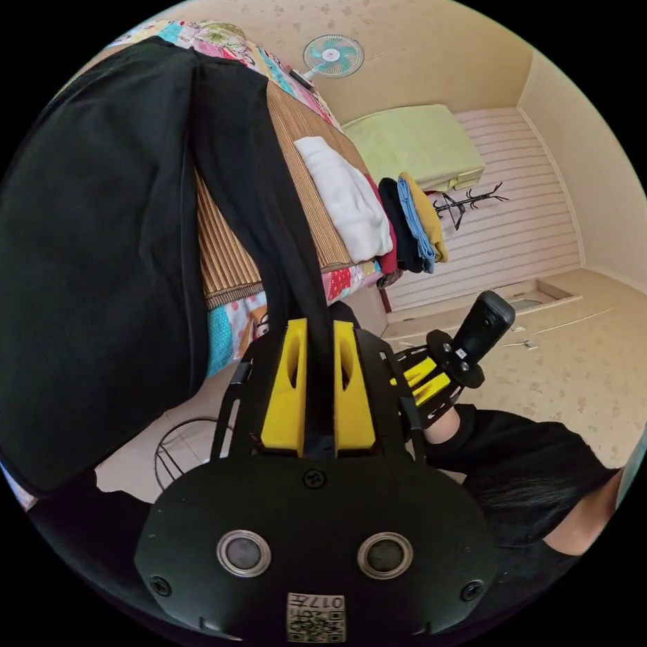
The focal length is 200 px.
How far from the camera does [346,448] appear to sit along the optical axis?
60 mm

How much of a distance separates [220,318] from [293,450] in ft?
0.54

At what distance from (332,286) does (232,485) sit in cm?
37.3

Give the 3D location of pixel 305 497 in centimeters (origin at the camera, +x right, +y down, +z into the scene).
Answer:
(-0.5, 4.7, 4.0)

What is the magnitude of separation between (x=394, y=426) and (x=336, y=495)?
35 millimetres

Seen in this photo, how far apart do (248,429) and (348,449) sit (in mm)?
37

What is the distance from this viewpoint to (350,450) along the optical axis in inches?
2.36

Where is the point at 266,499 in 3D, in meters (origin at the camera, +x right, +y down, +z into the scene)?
(-0.016, 0.048, 0.039)

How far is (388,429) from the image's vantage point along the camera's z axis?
0.06 metres

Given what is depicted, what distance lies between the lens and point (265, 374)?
0.278 feet

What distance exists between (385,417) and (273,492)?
0.157ft

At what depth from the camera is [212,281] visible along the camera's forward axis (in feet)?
0.58

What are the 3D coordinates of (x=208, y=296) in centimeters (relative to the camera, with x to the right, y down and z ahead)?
(-11.3, -2.6, 17.3)

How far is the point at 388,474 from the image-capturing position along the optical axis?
0.04 meters

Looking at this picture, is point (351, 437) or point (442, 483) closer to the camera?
point (442, 483)

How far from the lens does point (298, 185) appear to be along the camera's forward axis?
1.199ft

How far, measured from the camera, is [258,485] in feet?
0.14

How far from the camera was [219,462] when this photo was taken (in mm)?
46

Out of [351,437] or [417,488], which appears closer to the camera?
[417,488]
